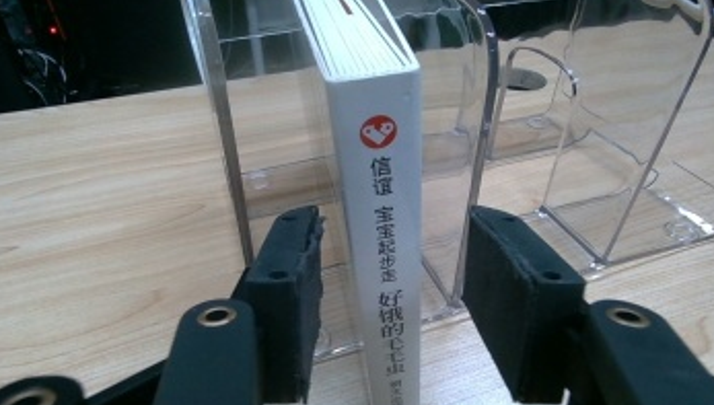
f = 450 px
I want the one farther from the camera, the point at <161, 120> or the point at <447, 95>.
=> The point at <161, 120> is the more distant one.
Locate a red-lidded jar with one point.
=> No red-lidded jar in view, so I can't say.
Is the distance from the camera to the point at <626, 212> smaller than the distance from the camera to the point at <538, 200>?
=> Yes
